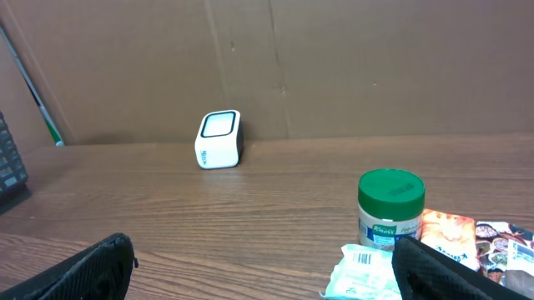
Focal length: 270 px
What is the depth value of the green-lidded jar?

284 millimetres

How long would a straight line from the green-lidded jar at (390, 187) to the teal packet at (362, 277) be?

96 millimetres

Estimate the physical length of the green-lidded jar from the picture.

87 millimetres

